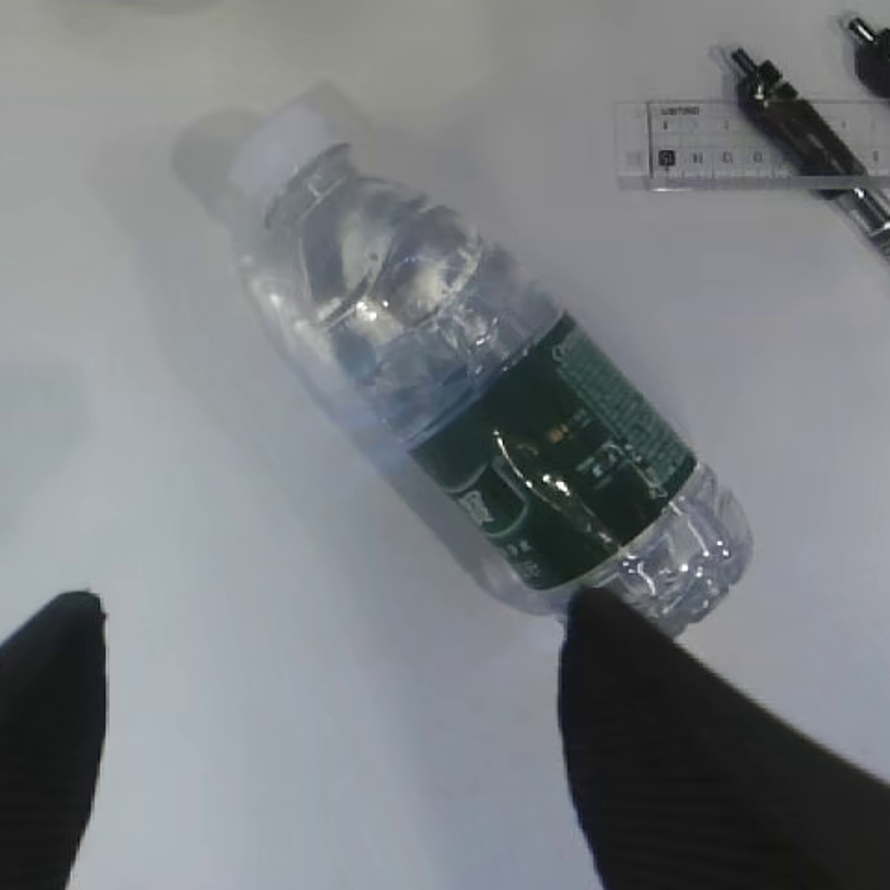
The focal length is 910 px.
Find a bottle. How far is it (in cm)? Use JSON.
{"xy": [405, 316], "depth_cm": 24.0}
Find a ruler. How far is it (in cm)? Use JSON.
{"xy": [677, 147], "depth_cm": 29.7}
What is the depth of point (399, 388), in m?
0.25
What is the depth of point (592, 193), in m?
0.30
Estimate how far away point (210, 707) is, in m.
0.28
